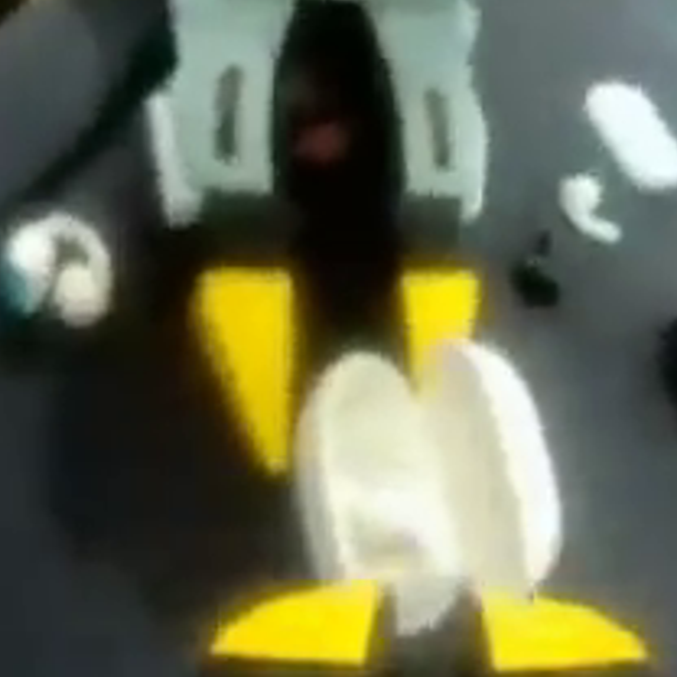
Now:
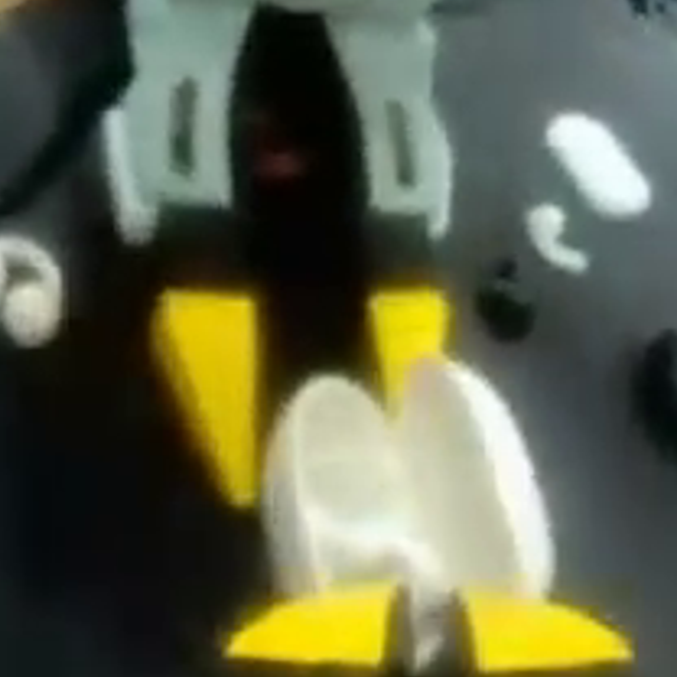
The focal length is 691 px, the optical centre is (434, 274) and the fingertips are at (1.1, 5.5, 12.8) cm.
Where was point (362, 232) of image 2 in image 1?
[397, 214]
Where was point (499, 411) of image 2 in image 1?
[521, 396]
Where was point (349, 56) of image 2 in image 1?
[388, 43]
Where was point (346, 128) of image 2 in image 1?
[385, 113]
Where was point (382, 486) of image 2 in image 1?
[407, 465]
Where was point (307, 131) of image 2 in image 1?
[348, 105]
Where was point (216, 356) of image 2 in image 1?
[253, 336]
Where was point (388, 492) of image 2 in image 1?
[413, 470]
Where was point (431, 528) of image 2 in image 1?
[452, 509]
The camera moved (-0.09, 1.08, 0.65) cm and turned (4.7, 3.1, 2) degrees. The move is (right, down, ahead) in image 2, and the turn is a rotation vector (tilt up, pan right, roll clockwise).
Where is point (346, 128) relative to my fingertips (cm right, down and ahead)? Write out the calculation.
In image 1: (385, 113)
Lens distortion: small
Corrected for the turn = (385, 113) rotated by (-4.7, -3.1, -2) degrees = (344, 173)
Disparity in y = 173 - 128 = 45 px
Pixels from centre = 173 - 274 = -101 px
Depth = (focal length * move down - pixels from centre * move ahead) / disparity = (691 * 1.08 - (-101) * 0.65) / 45 = (746.28 - (-65.65)) / 45 = 811.93 / 45 = 18.0 cm
Right of the camera = (x - centre x) * depth / focal length = (346 - 434) * 18.0 / 691 = -2.3 cm
Down from the camera = (y - centre y) * depth / focal length = (128 - 274) * 18.0 / 691 = -3.8 cm
From the fingertips = (right, down, depth) - fingertips = (-2.3, -3.8, 18.0) - (1.1, 5.5, 12.8) = (-3.4, -9.3, 5.2) cm
Is that point where the fingertips would close? no
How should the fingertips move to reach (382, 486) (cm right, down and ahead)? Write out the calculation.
In image 1: (407, 465)
Lens distortion: small
Corrected for the turn = (407, 465) rotated by (-4.7, -3.1, -2) degrees = (376, 530)
Disparity in y = 530 - 486 = 44 px
Pixels from centre = 530 - 274 = 256 px
Depth = (focal length * move down - pixels from centre * move ahead) / disparity = (691 * 1.08 - 256 * 0.65) / 44 = (746.28 - 166.4) / 44 = 579.88 / 44 = 13.2 cm
Right of the camera ~ -1.0 cm
Down from the camera ~ 4.2 cm
From the fingertips = (right, down, depth) - fingertips = (-1.0, 4.2, 13.2) - (1.1, 5.5, 12.8) = (-2.1, -1.3, 0.4) cm
Is that point where the fingertips would close? maybe
